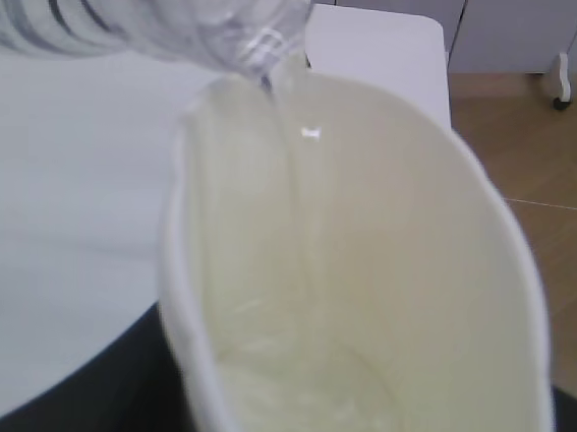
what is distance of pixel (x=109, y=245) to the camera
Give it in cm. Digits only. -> 36.4
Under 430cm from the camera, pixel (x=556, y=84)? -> Yes
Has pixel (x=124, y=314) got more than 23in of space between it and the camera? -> No
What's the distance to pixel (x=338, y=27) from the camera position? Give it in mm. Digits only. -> 600
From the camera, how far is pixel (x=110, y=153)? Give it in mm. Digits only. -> 429
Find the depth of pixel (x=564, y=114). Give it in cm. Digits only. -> 179.9
